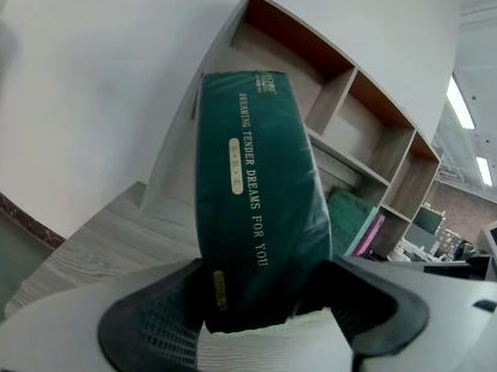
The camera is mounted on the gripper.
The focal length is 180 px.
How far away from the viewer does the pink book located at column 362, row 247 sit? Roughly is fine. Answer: I'd say 49 centimeters.
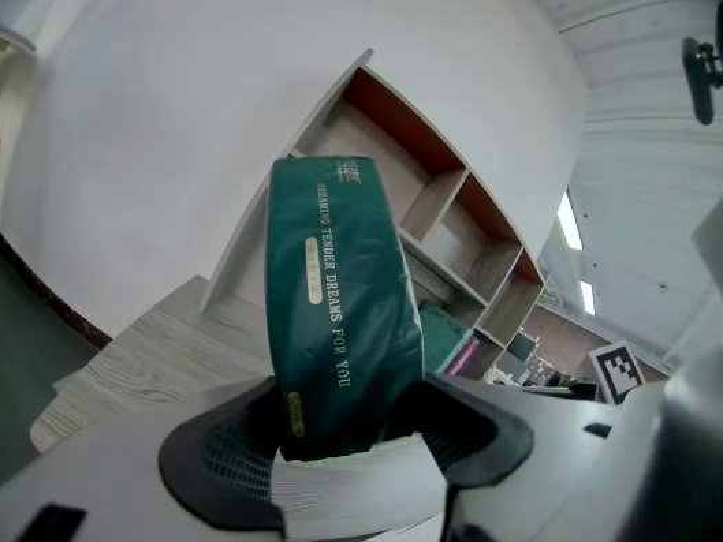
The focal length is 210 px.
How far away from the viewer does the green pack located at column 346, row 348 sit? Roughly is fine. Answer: I'd say 9 centimeters.
